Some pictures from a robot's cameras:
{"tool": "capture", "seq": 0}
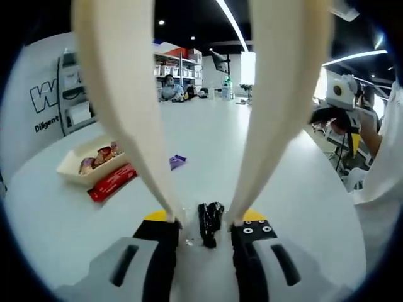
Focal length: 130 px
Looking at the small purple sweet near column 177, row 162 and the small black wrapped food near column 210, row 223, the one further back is the small purple sweet.
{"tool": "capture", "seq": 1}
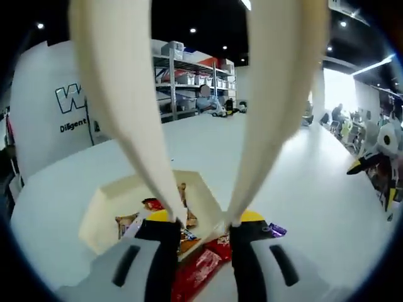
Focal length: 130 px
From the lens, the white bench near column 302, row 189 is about 20.2 cm away.
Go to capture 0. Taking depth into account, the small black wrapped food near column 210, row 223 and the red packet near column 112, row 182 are 14.0 cm apart.
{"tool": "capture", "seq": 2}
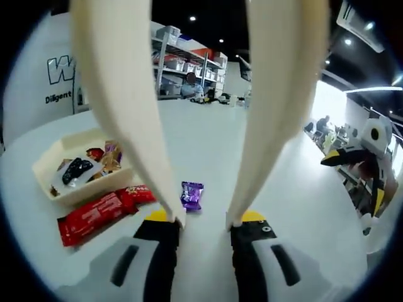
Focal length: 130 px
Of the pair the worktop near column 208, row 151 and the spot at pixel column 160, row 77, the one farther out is the spot at pixel column 160, row 77.
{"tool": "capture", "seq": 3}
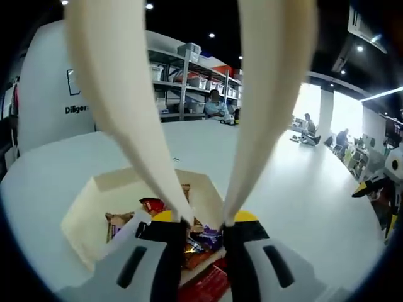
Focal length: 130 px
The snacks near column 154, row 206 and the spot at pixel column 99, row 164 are 23.2 cm apart.
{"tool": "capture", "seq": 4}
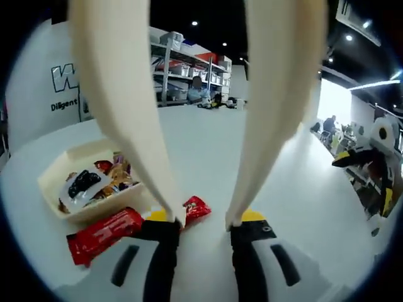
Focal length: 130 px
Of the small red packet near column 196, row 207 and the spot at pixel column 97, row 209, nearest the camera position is the spot at pixel column 97, row 209.
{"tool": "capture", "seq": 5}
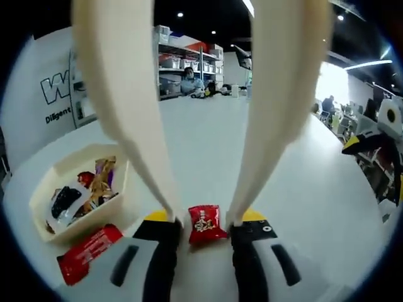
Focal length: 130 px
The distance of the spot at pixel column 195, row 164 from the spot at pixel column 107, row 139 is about 28.9 cm.
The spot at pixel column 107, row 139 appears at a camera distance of 30.7 cm.
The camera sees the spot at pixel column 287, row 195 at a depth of 13.6 cm.
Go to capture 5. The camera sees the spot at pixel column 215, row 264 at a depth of 7.6 cm.
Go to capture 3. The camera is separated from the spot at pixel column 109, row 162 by 27.8 cm.
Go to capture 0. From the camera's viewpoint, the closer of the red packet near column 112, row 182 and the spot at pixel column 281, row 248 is the spot at pixel column 281, row 248.
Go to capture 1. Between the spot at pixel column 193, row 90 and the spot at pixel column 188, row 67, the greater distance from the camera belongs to the spot at pixel column 193, row 90.
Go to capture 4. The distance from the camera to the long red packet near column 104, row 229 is 7.7 cm.
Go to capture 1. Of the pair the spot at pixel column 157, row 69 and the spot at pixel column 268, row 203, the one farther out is the spot at pixel column 157, row 69.
